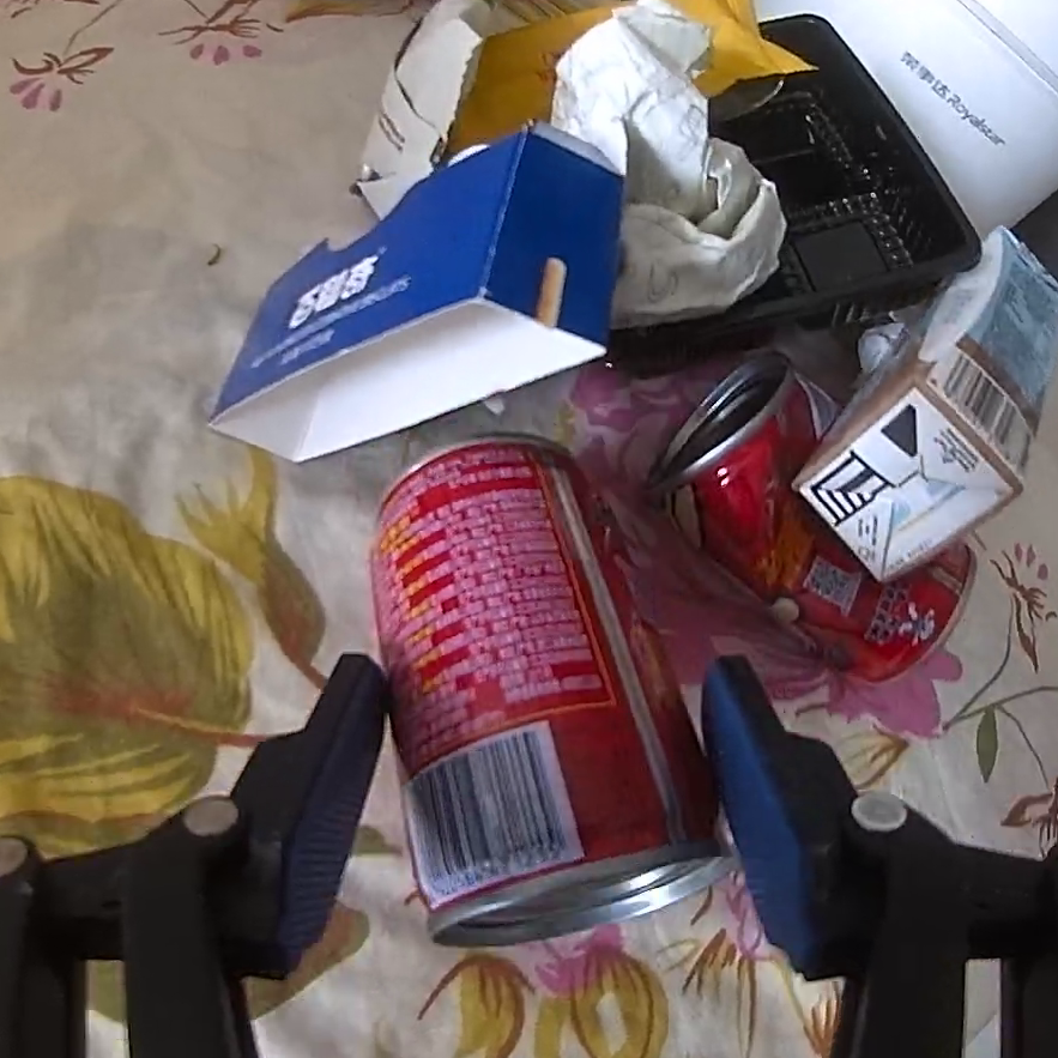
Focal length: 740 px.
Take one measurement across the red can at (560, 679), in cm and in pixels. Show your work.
Actual span: about 4.4 cm
Edges: (391, 712), (667, 659)
Apparent span = sqrt((667 - 391)^2 + (712 - 659)^2) = 281 px
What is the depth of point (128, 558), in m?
0.145
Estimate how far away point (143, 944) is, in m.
0.053
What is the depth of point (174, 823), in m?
0.071
